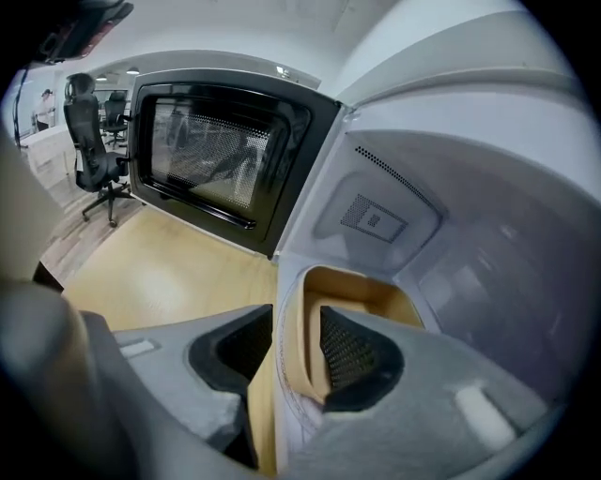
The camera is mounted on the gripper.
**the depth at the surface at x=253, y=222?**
9.3 inches.

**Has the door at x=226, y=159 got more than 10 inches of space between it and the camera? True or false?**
False.

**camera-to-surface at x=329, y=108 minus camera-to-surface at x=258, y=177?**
-2.7 inches.

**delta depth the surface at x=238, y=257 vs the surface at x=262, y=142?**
3.5 inches.

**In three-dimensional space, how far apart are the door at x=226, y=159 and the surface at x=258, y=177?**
2.2 inches.

